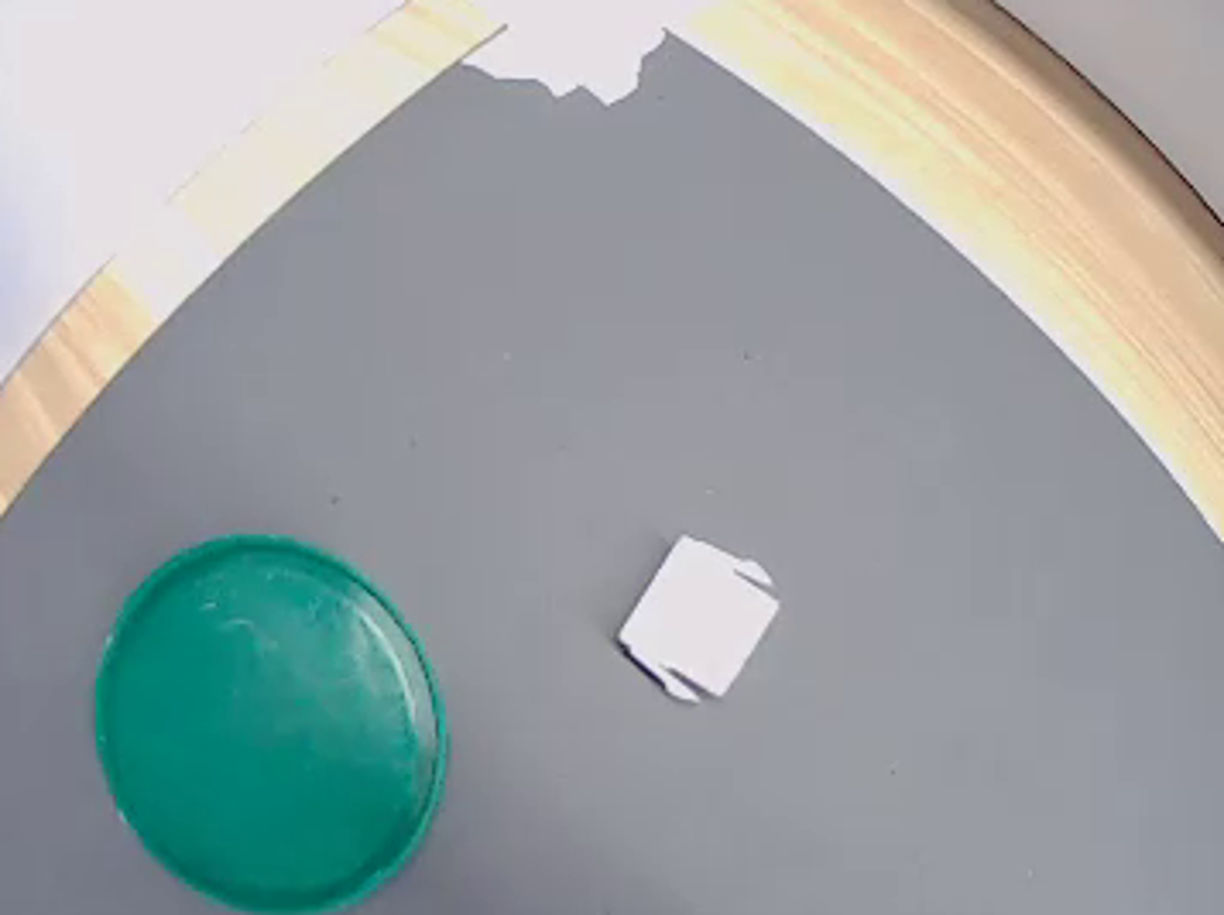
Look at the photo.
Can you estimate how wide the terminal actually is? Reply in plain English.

Just about 0.026 m.

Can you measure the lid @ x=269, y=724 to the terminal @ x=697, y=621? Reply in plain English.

roughly 0.095 m

